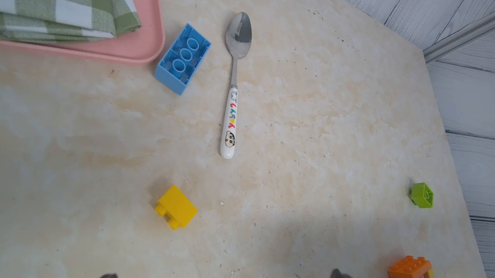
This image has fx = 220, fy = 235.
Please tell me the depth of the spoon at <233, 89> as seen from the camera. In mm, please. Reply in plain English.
The distance from the camera to the spoon at <233, 89> is 265 millimetres.
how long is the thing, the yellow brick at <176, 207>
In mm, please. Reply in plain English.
Taking its longest dimension, the yellow brick at <176, 207> measures about 31 millimetres.
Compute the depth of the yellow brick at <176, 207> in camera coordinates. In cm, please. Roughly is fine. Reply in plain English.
From the viewpoint of this photo, the yellow brick at <176, 207> is 19 centimetres away.
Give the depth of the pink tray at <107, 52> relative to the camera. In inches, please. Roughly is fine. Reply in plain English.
Seen from the camera, the pink tray at <107, 52> lies at a depth of 8 inches.
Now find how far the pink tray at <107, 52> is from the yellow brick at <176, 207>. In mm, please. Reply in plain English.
distance from the yellow brick at <176, 207> to the pink tray at <107, 52> is roughly 149 millimetres
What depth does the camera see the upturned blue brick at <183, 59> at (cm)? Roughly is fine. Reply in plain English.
From where the picture was taken, the upturned blue brick at <183, 59> is about 22 centimetres away.
